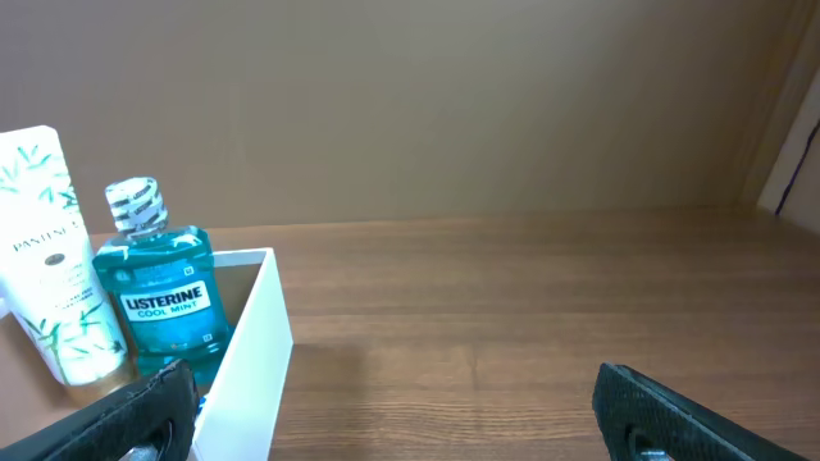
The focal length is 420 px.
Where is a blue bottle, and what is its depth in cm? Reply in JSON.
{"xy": [155, 260], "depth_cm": 28.6}
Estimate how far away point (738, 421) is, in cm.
29.3
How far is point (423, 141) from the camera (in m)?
0.589
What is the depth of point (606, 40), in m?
0.532
